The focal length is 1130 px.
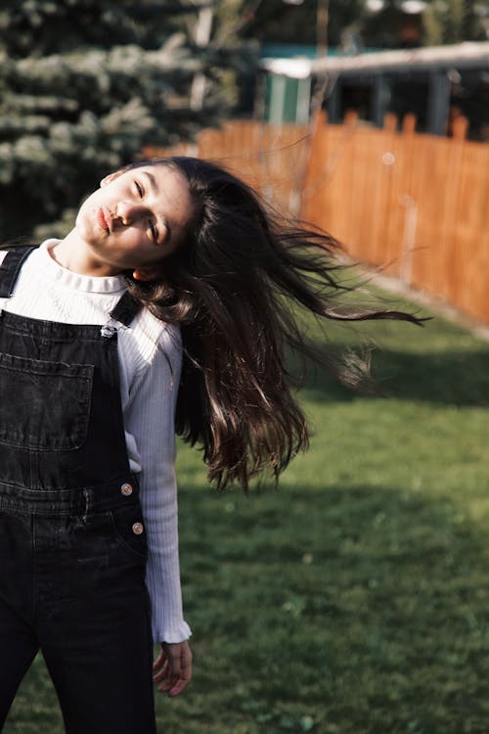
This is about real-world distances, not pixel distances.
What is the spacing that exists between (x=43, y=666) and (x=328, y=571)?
1.60 m

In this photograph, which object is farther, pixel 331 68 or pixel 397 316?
pixel 331 68

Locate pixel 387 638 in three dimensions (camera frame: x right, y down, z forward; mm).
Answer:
(590, 1117, 4672)

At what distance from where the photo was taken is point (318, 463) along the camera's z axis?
7.26m

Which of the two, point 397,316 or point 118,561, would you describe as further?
point 397,316

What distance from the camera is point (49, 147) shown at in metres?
8.30

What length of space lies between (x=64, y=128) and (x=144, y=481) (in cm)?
642

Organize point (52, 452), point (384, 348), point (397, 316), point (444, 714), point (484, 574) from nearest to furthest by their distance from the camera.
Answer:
point (52, 452), point (397, 316), point (444, 714), point (484, 574), point (384, 348)

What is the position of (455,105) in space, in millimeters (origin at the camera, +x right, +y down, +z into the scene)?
(4728, -5869, 25453)

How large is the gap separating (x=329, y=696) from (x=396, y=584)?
120 centimetres

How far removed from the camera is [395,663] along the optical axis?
14.5 feet

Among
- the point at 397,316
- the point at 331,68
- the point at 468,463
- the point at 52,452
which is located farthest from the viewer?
the point at 331,68

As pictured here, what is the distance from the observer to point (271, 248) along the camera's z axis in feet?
8.36

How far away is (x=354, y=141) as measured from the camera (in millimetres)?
16891

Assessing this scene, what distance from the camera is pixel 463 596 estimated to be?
518 centimetres

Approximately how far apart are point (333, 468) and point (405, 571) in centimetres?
176

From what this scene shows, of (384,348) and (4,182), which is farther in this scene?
(384,348)

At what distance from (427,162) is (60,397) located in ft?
40.4

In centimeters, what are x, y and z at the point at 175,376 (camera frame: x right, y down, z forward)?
(-15, 2, 239)

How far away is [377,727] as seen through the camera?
3.92 metres

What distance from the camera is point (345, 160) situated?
1725 centimetres

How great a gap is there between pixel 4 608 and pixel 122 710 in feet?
1.02

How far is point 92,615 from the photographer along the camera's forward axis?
2248 millimetres
